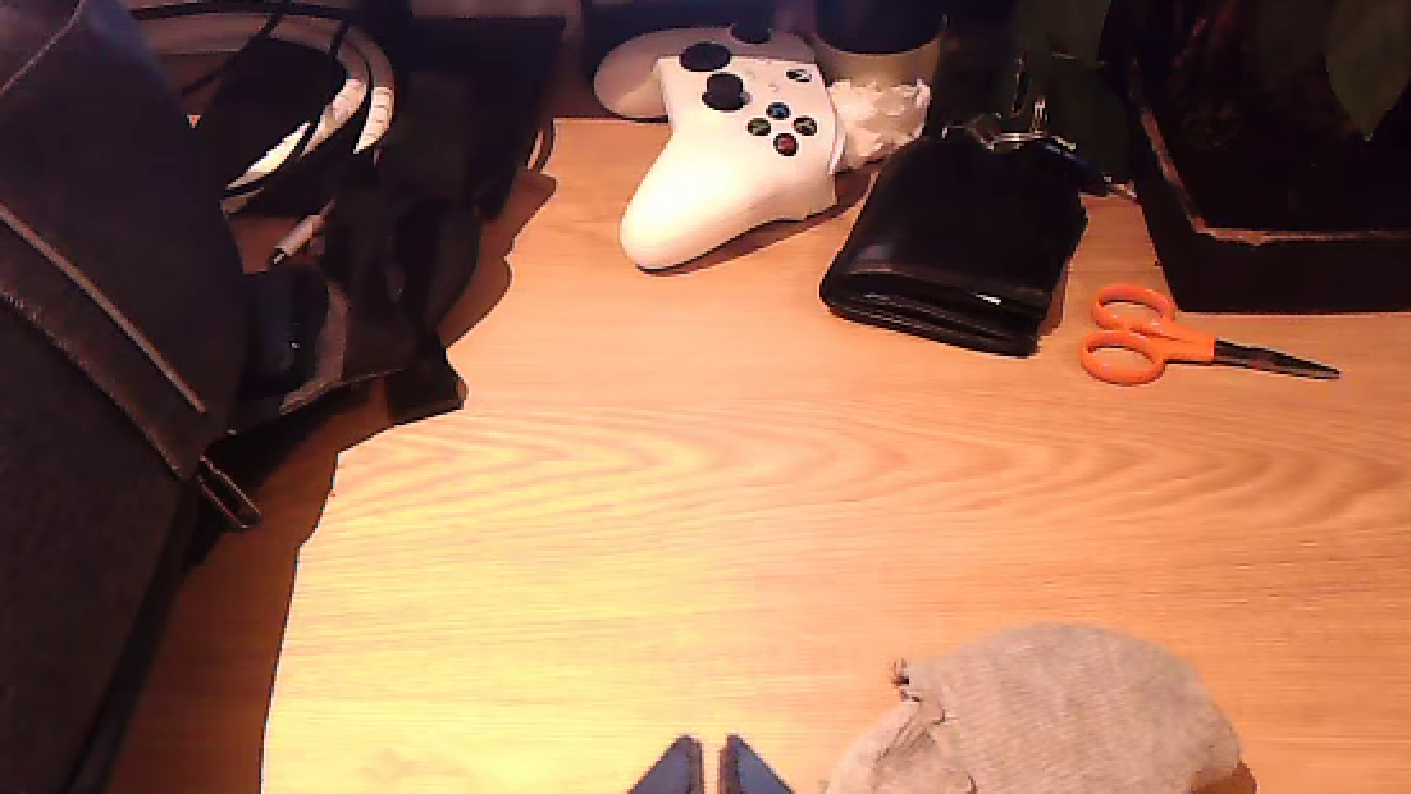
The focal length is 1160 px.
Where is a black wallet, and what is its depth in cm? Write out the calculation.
Position in the image: (956, 239)
Endpoints: (868, 198), (1068, 271)
Size in pixels = sqrt((1068 - 868)^2 + (271 - 198)^2) = 213 px
True size ≈ 8.9 cm
Distance = focal length * true size / size in pixels = 1160 * 8.9 / 213 = 48.5 cm
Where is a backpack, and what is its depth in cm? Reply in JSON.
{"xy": [11, 495], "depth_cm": 28.3}
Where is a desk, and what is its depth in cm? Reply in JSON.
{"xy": [620, 549], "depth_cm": 41.9}
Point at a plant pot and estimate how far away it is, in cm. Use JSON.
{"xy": [1314, 193], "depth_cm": 44.9}
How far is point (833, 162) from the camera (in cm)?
50.8
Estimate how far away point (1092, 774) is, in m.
0.309
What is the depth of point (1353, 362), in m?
0.445
